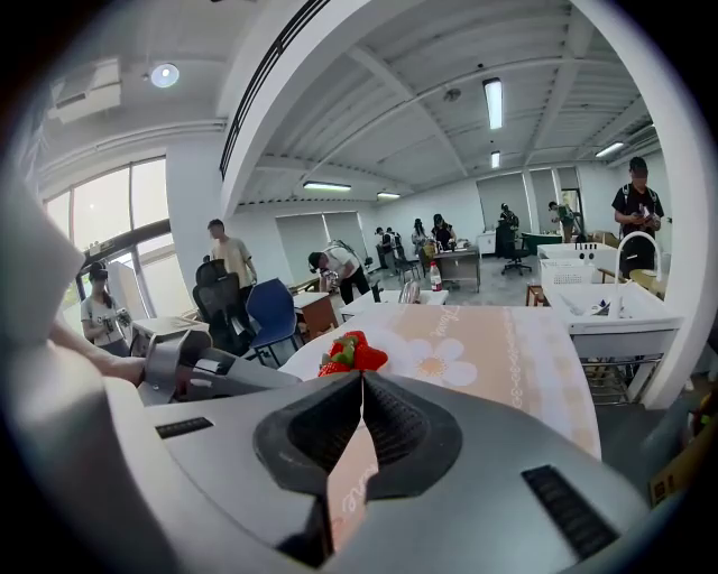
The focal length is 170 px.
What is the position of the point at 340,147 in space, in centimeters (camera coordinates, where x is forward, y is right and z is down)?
(212.0, -32.5, -214.0)

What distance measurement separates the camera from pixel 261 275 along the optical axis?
3868mm

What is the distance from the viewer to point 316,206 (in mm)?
4806

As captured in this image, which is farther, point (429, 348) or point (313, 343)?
point (313, 343)

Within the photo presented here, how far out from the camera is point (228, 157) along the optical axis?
2.399m

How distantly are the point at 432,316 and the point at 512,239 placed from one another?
4.314m

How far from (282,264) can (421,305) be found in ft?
14.472

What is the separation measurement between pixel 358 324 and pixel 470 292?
10.276 feet

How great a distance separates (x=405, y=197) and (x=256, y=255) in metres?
4.906

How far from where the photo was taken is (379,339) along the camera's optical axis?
46.6 centimetres

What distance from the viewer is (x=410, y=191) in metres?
5.019

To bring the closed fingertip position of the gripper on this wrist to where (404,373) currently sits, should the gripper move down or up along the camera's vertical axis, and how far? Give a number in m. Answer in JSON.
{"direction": "down", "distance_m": 0.123}

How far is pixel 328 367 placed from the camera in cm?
15.1

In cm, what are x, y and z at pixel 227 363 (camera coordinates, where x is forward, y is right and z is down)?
(12.3, -12.3, 7.0)

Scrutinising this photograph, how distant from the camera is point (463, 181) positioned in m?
4.498

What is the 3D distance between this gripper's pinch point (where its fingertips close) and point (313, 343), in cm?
46.4

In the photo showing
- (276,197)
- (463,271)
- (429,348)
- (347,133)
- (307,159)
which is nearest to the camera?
(429,348)

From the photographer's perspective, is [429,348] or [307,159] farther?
[307,159]

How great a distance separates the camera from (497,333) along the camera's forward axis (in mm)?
328

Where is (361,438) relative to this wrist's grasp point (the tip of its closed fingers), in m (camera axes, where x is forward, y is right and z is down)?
(0.101, 0.007, 0.178)

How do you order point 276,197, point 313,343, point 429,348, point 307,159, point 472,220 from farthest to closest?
point 472,220, point 276,197, point 307,159, point 313,343, point 429,348

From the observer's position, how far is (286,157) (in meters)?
2.261

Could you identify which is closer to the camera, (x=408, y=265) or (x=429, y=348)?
(x=429, y=348)

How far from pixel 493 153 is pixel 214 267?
5.275 meters

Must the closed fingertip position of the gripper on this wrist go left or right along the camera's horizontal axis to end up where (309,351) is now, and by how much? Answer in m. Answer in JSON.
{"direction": "left", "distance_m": 0.155}

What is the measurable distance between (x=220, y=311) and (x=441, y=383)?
169.1 cm

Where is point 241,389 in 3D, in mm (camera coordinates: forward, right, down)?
(110, -99, 84)
